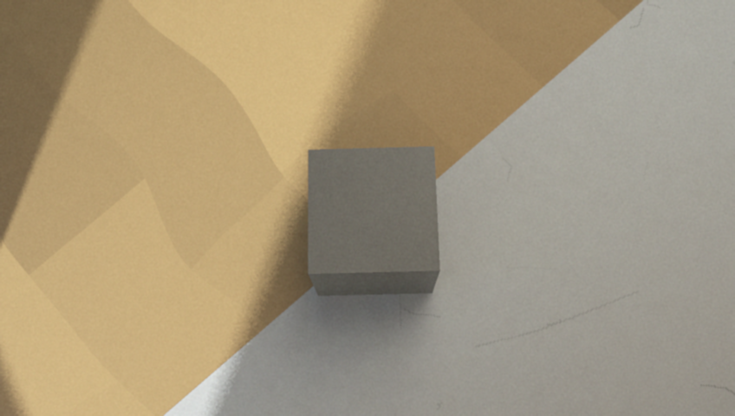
Q1. What depth would a depth sensor at the camera report for the block at (373, 221) (millimeters)? Answer in JSON.
A1. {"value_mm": 256}

Q2. Kindly provide the distance between the surface at (166, 314) and the block at (373, 221). (Unit: millimeters) Answer in JSON.
A2. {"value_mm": 87}

Q3. Length of the straight line joining the surface at (316, 185) and the surface at (374, 164) (millimeters)? Answer in JSON.
A3. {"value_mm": 19}

